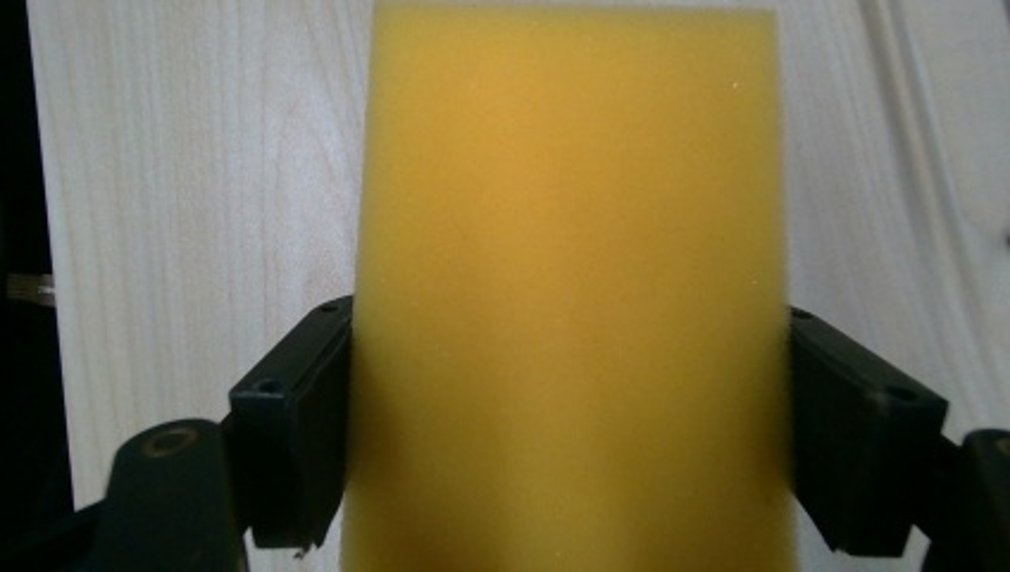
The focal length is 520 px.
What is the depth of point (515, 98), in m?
0.072
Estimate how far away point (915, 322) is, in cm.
12.5
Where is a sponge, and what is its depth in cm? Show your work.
Location: (572, 239)
Edges: (358, 287), (782, 287)
Size in pixels = 782 − 358 = 424 px
True size ≈ 5.9 cm
Distance = focal length × true size / size in pixels = 520 × 5.9 / 424 = 7.2 cm
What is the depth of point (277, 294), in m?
0.132
